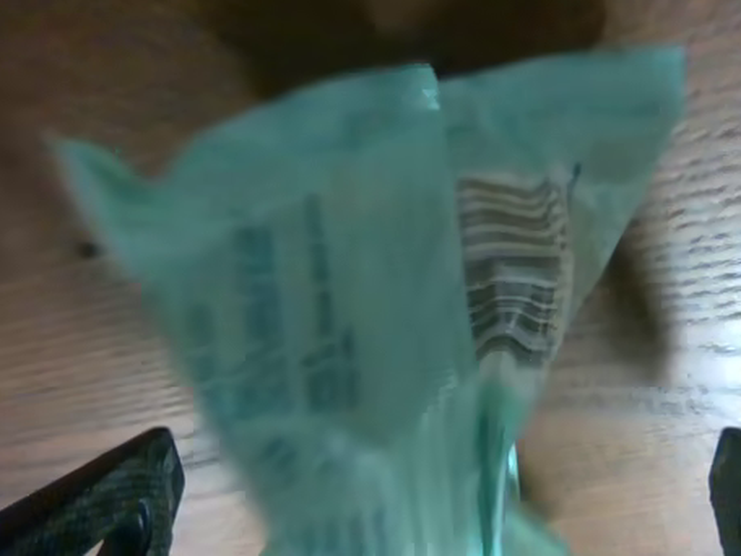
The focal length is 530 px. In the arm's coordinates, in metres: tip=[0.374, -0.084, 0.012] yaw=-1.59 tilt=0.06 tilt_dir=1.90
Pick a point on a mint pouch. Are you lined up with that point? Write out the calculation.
Mint pouch: pixel (364, 244)
Going straight down, the gripper lands at: (454, 383)
Gap right in the image ≈ -0.009 m
Gap up in the image ≈ 0.048 m
Image right, in the arm's axes = (cos(yaw), sin(yaw)) = (cos(-1.59), sin(-1.59)) = (-0.019, -1.000)
Image up, in the arm's axes = (-sin(yaw), cos(yaw)) = (1.000, -0.019)
Move = gap right · image right + gap up · image up = -0.009 · (-0.019, -1.000) + 0.048 · (1.000, -0.019) = (0.048, 0.008) m
New position = tip + move = (0.374, -0.084) + (0.048, 0.008) = (0.422, -0.076) m
Length of the move = √(0.048² + 0.008²) = 0.049 m
Lined up (within 0.02 m)? 0.049 ≥ 0.02, so no
